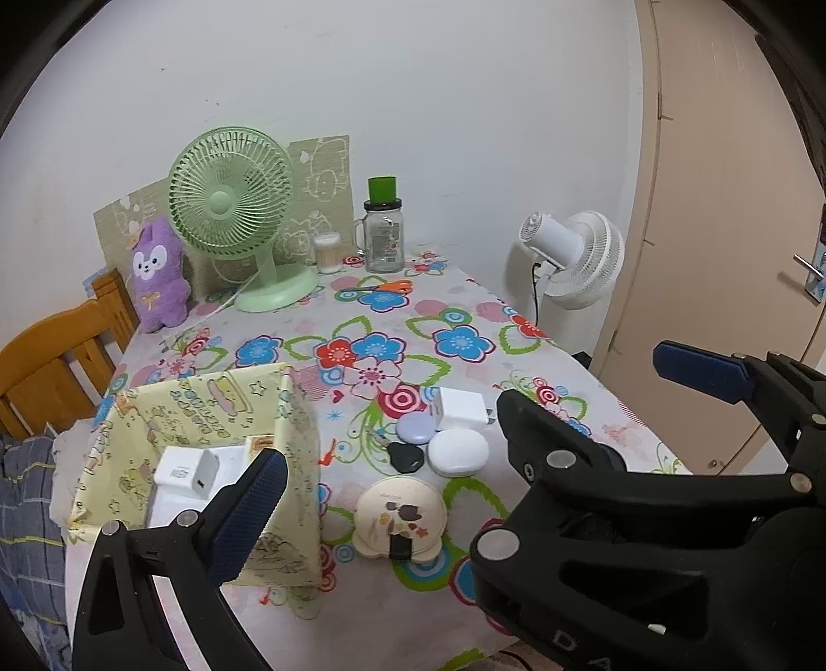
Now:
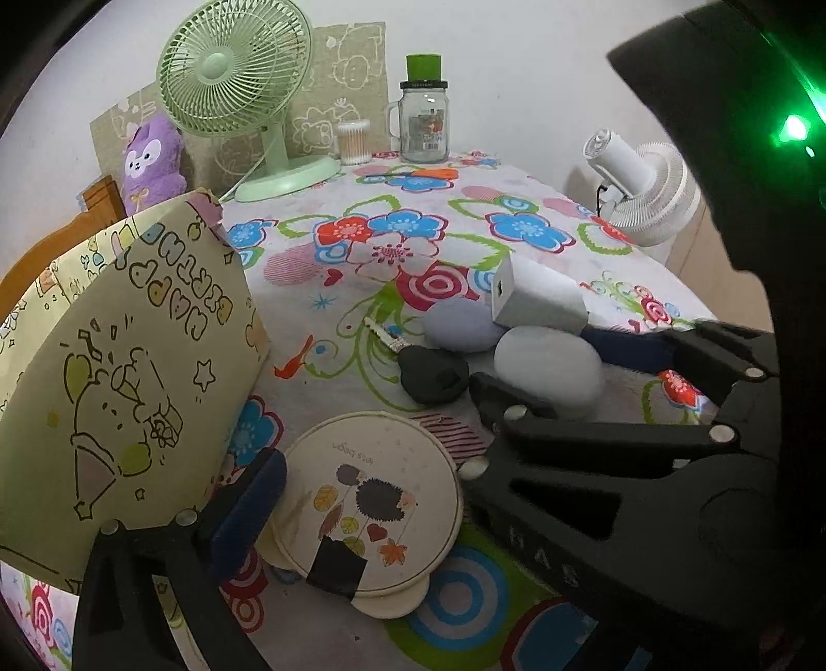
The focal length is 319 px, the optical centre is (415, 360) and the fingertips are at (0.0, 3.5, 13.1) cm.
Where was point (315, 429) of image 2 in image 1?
[369, 489]
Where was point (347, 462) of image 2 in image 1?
[389, 500]
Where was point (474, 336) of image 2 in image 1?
[424, 436]
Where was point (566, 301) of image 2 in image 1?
[472, 412]
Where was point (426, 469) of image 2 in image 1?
[425, 496]
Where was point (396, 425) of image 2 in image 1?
[405, 480]
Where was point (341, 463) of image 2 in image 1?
[386, 501]
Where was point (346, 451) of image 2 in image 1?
[386, 496]
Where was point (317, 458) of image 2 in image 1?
[374, 502]
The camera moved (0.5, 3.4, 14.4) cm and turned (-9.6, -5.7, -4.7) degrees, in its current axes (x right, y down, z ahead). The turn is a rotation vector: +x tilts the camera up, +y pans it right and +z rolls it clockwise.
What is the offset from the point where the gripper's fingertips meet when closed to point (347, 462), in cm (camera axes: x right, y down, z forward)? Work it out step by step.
In image 1: (389, 500)
Lens distortion: too large to triangulate
Depth by eye: about 11.4 cm
Right of the camera: about -2.6 cm
Down from the camera: about 3.8 cm
From the fingertips = (right, down, depth) - fingertips = (-2.6, 3.8, 11.4) - (0.0, 3.5, 13.1) = (-2.6, 0.3, -1.7) cm
Is that point where the fingertips would close? maybe
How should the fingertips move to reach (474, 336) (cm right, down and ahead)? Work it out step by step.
In image 1: (424, 436)
Lens distortion: small
With the camera's turn undone = (424, 436) rotated by (9.6, 5.7, 4.7) degrees = (451, 383)
Parallax in y = 383 - 336 = 47 px
Pixels from centre = 383 - 360 = 23 px
Depth = (focal length * move down - pixels from centre * move ahead) / parallax = (319 * 3.4 - 23 * 14.4) / 47 = (1084.6 - 331.2) / 47 = 753.4 / 47 = 16.0 cm
Right of the camera = (x - centre x) * depth / focal length = (474 - 415) * 16.0 / 319 = 3.0 cm
Down from the camera = (y - centre y) * depth / focal length = (336 - 360) * 16.0 / 319 = -1.2 cm
From the fingertips = (right, down, depth) - fingertips = (3.0, -1.2, 16.0) - (0.0, 3.5, 13.1) = (3.0, -4.7, 2.9) cm
Is that point where the fingertips would close? no
